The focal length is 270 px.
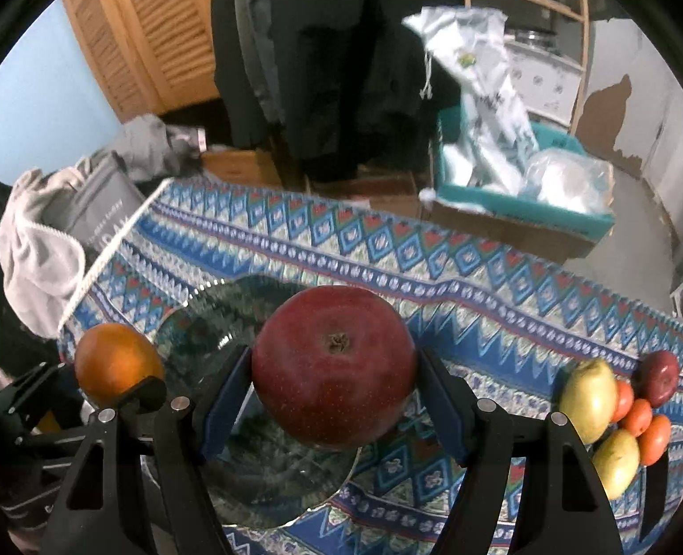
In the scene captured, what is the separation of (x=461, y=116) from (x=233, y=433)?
53.6 cm

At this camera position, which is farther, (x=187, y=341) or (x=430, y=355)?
(x=187, y=341)

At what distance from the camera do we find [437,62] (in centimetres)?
29.2

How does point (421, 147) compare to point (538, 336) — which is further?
point (421, 147)

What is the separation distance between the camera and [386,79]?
418mm

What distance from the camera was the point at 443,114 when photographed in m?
0.446

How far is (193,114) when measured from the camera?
29.48 inches

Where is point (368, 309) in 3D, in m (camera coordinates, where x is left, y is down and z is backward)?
(-0.010, 0.012, -0.099)

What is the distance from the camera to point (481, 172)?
0.413m

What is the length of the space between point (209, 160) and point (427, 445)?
0.988 m

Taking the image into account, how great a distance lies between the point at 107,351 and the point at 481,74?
0.535 metres

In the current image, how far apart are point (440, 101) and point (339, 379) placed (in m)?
0.539

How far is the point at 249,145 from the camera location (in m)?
0.557

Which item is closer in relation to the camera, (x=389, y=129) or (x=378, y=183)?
(x=389, y=129)

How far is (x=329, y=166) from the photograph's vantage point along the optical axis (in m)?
0.734

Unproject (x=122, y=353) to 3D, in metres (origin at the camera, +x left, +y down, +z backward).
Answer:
(0.121, 0.042, -0.111)

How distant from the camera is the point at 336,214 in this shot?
1.083 feet

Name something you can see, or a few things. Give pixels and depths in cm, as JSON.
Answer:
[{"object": "patterned cloth", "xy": [499, 313], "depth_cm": 22.7}, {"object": "teal box", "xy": [521, 206], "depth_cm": 34.5}, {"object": "red apple", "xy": [332, 367], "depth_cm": 8.5}]
